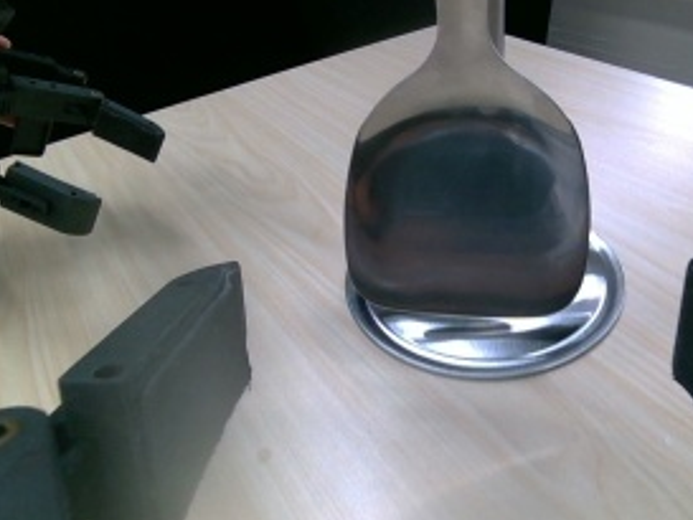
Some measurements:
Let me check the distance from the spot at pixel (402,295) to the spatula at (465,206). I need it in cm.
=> 4.0 cm
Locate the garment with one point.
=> I can't find the garment in this picture.
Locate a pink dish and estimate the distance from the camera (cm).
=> This photo doesn't show any pink dish.
